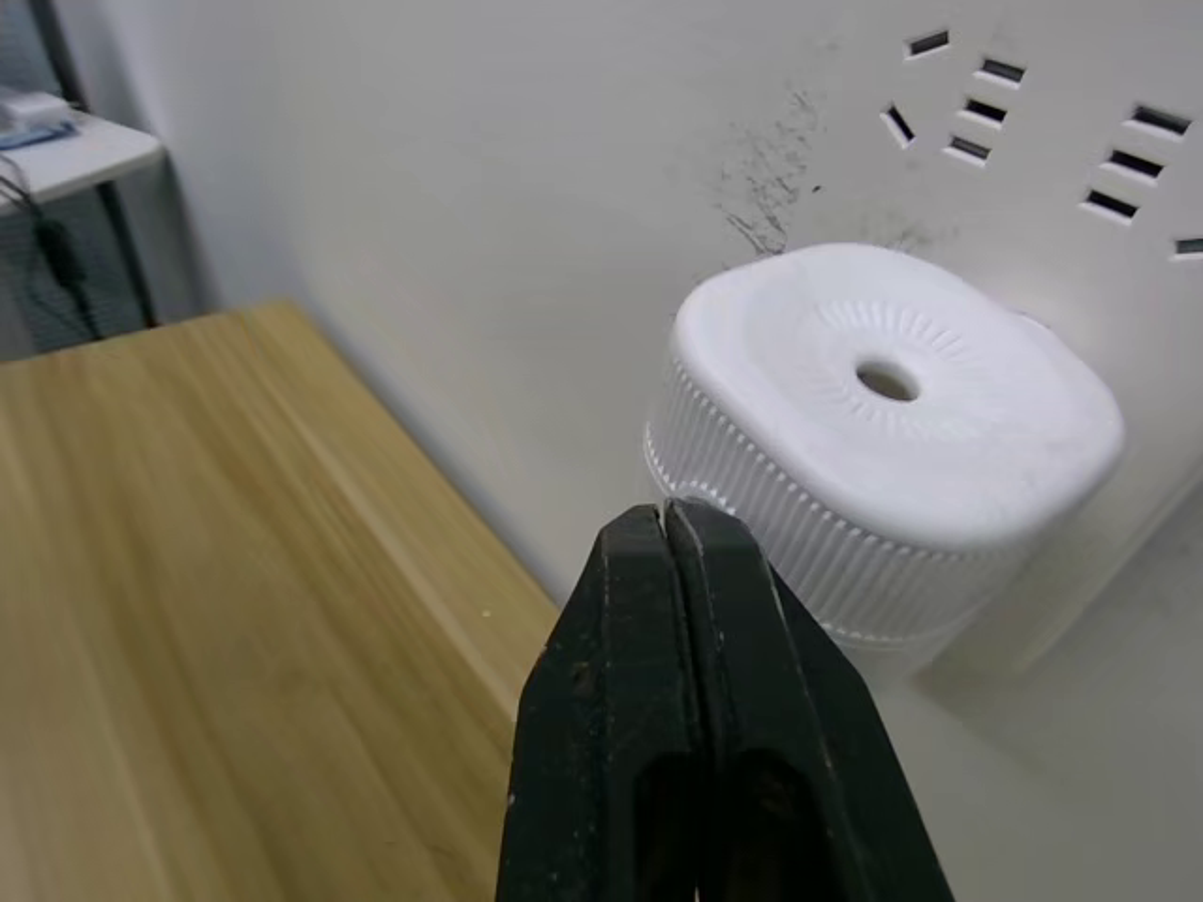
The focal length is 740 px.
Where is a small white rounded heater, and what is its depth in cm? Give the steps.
Position in the image: (895, 431)
Edges: (710, 282), (1022, 561)
Apparent span = √((1022 - 710)² + (561 - 282)²) = 419 px
Real span ≈ 5.7 cm
Distance = focal length × real span / apparent span = 740 × 5.7 / 419 = 10.1 cm
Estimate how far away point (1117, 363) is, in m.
0.114
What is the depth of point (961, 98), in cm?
12.0
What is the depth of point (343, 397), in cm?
47.0
